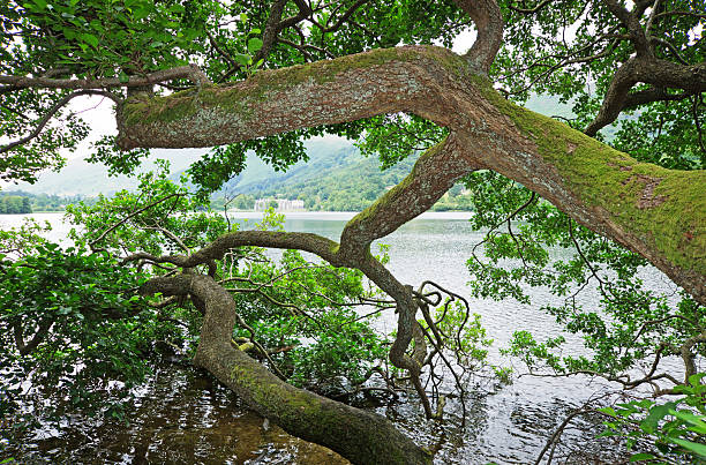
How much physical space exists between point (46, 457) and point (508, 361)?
11085mm

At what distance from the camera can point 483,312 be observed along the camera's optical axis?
54.3 feet

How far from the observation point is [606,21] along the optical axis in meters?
5.88

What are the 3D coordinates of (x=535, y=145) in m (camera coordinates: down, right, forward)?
(-0.53, 1.12, 2.38)

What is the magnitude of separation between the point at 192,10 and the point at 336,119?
144 inches

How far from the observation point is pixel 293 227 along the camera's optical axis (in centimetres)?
5384

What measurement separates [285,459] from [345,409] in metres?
3.32

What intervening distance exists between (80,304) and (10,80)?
2073mm

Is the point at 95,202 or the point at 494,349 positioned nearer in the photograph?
the point at 95,202

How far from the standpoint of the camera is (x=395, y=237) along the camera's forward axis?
42.0 m

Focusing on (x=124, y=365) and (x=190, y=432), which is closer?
(x=124, y=365)

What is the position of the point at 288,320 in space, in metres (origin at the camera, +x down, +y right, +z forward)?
(1.90, -1.39, 8.41)

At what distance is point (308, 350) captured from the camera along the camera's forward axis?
773 cm

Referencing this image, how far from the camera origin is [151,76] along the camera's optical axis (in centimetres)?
271

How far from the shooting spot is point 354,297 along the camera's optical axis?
9492 millimetres

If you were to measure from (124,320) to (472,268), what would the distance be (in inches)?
258

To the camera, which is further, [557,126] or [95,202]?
[95,202]

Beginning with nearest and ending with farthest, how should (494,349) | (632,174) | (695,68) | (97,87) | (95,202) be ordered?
(632,174) → (97,87) → (695,68) → (95,202) → (494,349)

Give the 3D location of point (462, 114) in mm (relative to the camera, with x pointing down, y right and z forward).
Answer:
(-772, 715, 2543)

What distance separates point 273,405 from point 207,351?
106cm

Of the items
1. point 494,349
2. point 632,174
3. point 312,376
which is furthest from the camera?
point 494,349

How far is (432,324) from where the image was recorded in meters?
5.77

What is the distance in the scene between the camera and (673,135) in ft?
19.0
